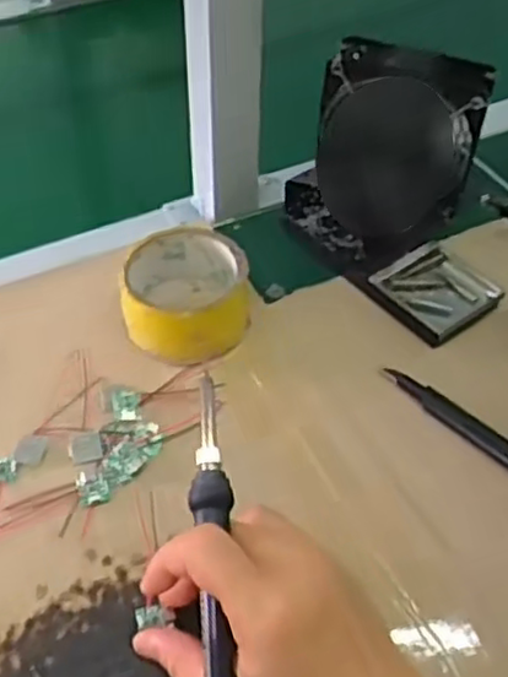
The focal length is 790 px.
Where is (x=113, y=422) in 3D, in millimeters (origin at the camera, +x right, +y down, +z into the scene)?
(-89, 53, 500)

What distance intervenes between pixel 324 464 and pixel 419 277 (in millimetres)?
172

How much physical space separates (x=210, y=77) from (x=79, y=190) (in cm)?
46.9

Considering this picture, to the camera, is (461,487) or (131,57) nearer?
(461,487)

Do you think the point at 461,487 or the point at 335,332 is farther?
the point at 335,332

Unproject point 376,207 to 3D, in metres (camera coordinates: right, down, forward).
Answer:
(0.090, -0.097, 0.590)

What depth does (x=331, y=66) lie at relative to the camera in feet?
1.965

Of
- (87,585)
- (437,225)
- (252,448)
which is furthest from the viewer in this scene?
(437,225)

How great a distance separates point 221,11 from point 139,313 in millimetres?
204

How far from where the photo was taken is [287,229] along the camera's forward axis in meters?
0.634

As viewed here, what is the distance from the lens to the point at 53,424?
1.638 feet

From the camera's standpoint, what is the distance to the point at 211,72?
53.8 cm

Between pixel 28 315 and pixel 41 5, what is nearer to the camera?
pixel 28 315

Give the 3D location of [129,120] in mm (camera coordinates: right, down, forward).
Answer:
(-151, -264, 945)

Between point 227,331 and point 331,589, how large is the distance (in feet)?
0.734

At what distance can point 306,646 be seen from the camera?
343 millimetres

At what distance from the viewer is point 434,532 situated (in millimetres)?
453

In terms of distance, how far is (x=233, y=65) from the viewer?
539 millimetres

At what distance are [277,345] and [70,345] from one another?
0.471ft

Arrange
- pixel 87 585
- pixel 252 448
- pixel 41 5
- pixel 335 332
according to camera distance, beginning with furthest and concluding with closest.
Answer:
pixel 41 5 → pixel 335 332 → pixel 252 448 → pixel 87 585

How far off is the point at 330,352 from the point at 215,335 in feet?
0.263

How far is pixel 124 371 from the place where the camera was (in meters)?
0.537

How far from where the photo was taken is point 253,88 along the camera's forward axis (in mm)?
561
